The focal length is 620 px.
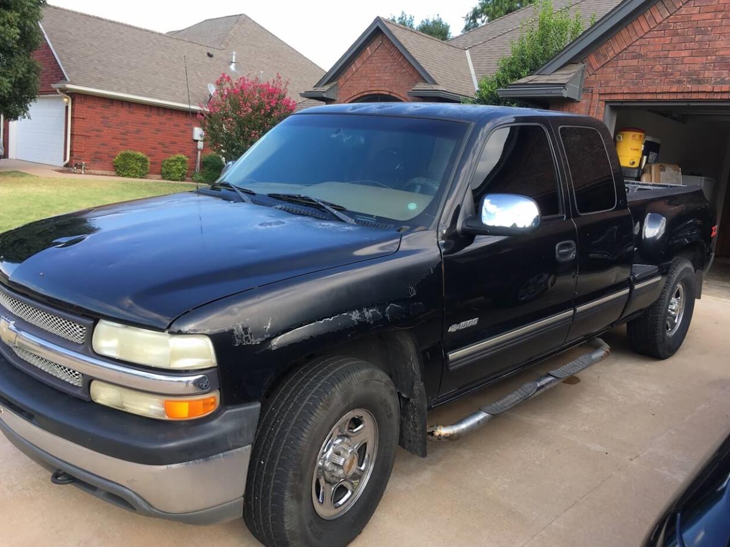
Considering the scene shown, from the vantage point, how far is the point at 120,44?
84.3 ft

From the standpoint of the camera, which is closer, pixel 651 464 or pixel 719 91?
pixel 651 464

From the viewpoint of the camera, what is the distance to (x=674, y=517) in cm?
171

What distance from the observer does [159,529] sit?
2.90 meters

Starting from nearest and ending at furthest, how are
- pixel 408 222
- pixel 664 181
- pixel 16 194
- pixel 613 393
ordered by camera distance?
1. pixel 408 222
2. pixel 613 393
3. pixel 664 181
4. pixel 16 194

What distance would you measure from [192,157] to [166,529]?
2459 cm

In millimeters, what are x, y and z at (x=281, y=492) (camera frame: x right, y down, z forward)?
(-316, 829, 2368)

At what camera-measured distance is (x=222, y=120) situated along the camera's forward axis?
16600 millimetres

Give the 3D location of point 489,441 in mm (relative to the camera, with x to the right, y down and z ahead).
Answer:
(786, 1061, 3951)

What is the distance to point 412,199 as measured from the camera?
3239mm

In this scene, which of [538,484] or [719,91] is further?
[719,91]

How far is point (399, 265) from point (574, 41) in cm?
862

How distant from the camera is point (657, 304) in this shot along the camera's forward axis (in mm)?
5417

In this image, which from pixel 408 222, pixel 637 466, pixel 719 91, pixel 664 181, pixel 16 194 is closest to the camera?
pixel 408 222

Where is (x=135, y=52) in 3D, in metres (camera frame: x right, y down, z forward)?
(-9.52, -9.20, 25.86)

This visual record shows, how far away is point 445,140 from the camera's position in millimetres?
3391

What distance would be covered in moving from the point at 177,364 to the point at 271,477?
0.58 m

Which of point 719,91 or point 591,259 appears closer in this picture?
point 591,259

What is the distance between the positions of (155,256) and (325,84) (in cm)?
1558

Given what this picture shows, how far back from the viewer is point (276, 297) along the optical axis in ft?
7.69

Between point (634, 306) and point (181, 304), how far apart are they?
12.7 feet

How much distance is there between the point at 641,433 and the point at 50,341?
367 cm

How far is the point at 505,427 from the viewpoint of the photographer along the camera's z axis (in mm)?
4174
